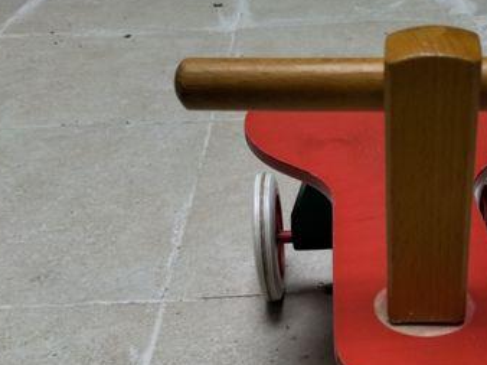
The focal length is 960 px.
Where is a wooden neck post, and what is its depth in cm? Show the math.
Location: (428, 170)
Edges: (425, 320), (434, 26)
Apparent size = sqrt((434 - 425)**2 + (320 - 26)**2) = 294 px
Real size ~ 17.8 cm
Depth = focal length * real size / apparent size = 960 * 17.8 / 294 = 58.1 cm
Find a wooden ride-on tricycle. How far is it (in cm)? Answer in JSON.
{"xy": [417, 264], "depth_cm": 63.5}
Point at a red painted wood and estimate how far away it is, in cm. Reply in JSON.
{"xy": [363, 263], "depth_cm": 74.6}
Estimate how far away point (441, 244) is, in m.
0.625
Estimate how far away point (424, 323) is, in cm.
67.6
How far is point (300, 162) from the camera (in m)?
0.917
